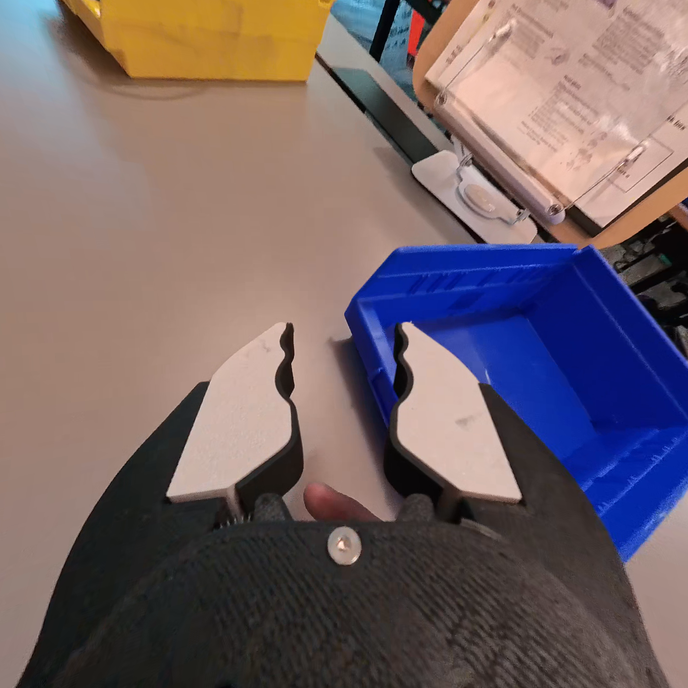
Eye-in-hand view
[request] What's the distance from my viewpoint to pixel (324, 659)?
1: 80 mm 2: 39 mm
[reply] 2
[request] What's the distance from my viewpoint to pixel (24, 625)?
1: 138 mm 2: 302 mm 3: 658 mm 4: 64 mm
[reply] 1
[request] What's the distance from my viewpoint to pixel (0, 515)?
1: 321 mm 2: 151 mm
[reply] 2
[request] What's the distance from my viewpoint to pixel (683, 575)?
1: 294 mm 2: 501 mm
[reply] 1
